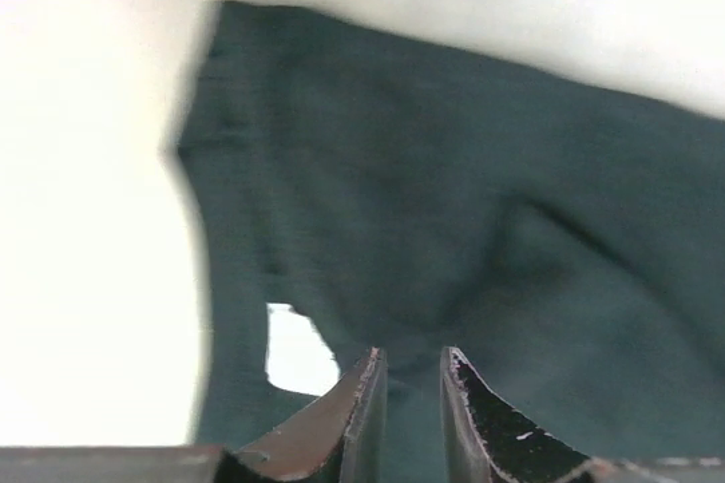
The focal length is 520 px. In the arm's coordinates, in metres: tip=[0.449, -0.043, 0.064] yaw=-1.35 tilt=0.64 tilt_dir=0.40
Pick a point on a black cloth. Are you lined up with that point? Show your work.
Black cloth: at (619, 252)
Spot straight below the gripper: (426, 324)
Error right in the picture ≈ 0.062 m
Error up in the picture ≈ 0.027 m
Picture right, in the arm's axes = (cos(yaw), sin(yaw)) = (cos(-1.35), sin(-1.35)) = (0.219, -0.976)
Picture up, in the arm's axes = (-sin(yaw), cos(yaw)) = (0.976, 0.219)
Move = error right × picture right + error up × picture up = 0.062 × (0.219, -0.976) + 0.027 × (0.976, 0.219) = (0.040, -0.055) m
Target = tip + move = (0.449, -0.043) + (0.040, -0.055) = (0.489, -0.098) m
Distance to move = √(0.040² + (-0.055)²) = 0.068 m
Lined up (within 0.02 m)? 0.068 ≥ 0.02, so no
